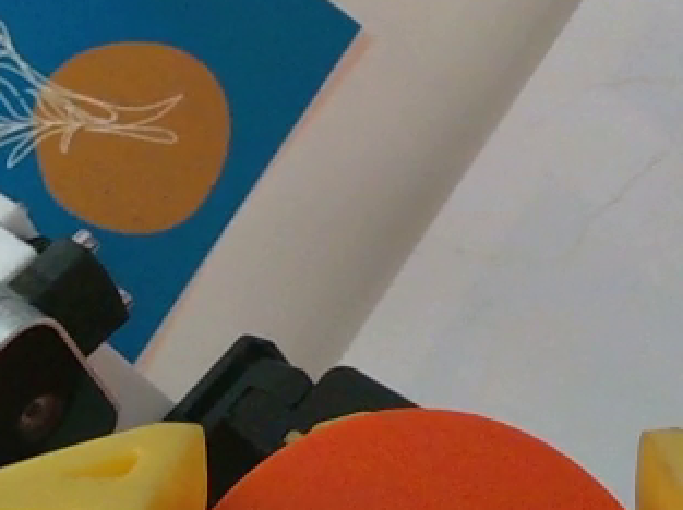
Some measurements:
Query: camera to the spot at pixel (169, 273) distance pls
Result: 76.0 centimetres
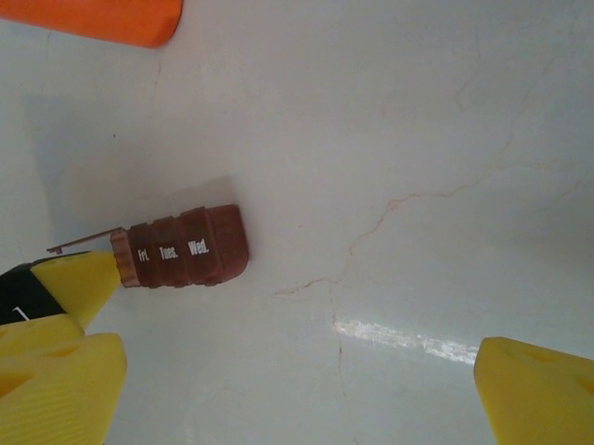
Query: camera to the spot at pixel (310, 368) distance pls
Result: 18.6 centimetres
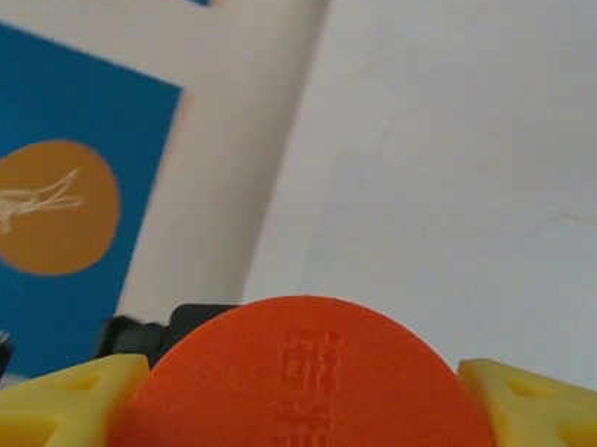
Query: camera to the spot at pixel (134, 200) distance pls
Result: 72.2 centimetres
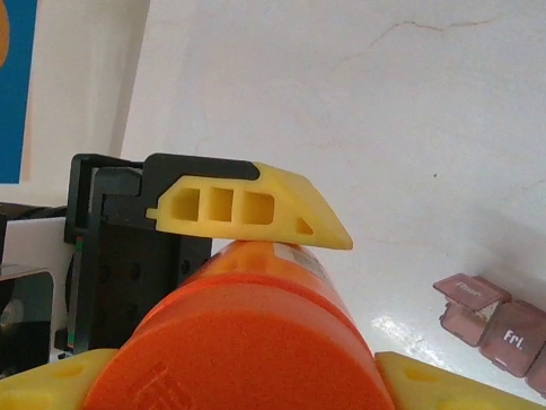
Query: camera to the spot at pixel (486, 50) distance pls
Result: 30.3 centimetres
